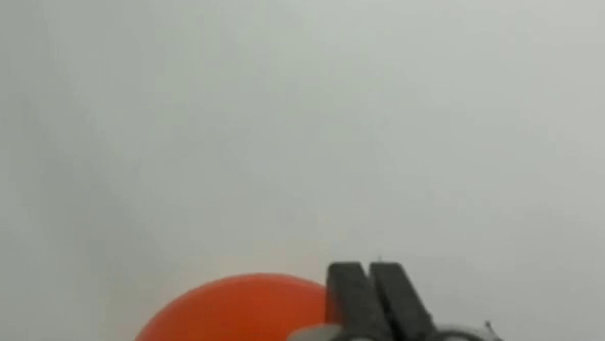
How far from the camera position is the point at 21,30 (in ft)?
0.648

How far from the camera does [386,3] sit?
20.6 centimetres

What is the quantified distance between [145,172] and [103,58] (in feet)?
0.106

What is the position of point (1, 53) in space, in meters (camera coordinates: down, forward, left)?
(-0.032, 0.197, 0.081)

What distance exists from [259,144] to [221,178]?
1.4 cm

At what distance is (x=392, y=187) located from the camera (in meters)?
0.207

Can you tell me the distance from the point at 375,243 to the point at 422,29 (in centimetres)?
5.8

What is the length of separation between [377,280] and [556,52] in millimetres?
91

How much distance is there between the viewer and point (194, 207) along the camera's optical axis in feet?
0.664

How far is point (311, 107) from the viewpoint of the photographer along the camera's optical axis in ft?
0.672

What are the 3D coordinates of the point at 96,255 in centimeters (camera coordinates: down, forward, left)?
(2.3, 20.0, 5.7)

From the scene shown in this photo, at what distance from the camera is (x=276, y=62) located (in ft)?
0.668

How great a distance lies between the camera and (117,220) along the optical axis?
201 mm

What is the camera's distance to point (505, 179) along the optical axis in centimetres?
21.0

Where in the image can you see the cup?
(211, 338)
